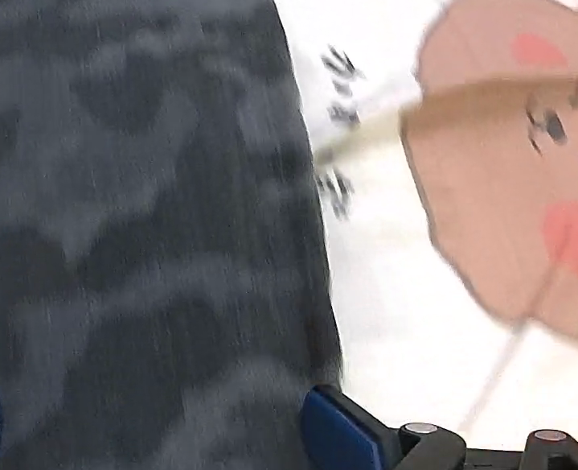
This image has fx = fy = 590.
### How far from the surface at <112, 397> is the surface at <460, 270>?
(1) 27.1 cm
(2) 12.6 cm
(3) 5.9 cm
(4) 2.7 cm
2

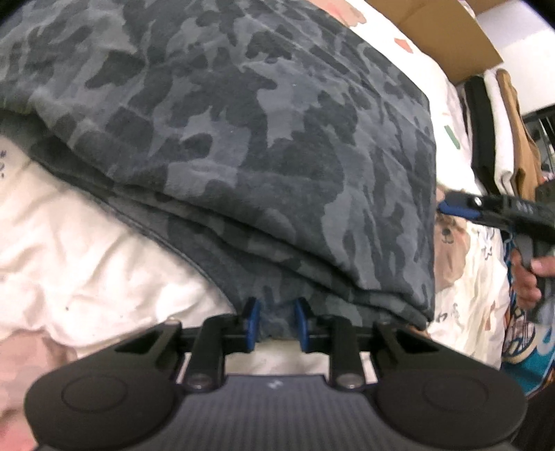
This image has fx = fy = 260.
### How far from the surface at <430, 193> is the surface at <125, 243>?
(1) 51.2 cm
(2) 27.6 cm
2

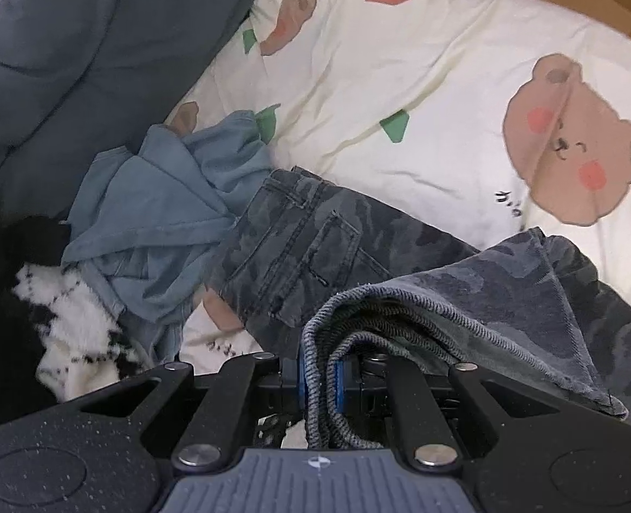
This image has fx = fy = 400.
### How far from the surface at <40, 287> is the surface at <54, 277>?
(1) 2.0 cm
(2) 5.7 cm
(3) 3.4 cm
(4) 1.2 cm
3

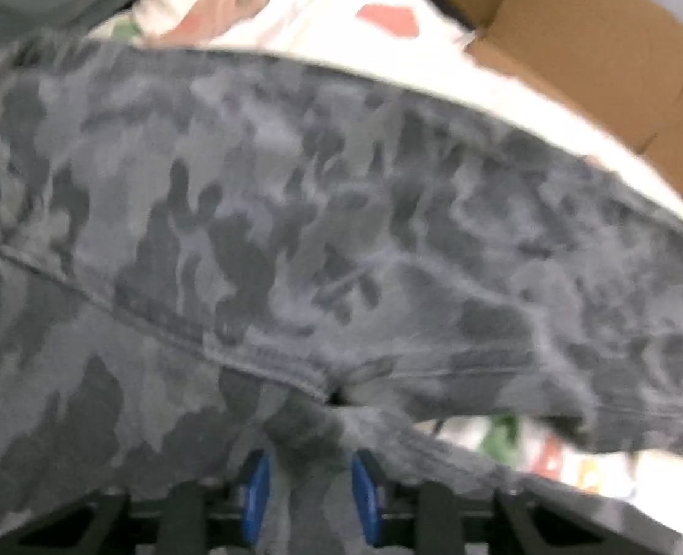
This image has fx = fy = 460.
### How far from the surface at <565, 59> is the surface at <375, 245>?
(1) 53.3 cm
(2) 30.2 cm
1

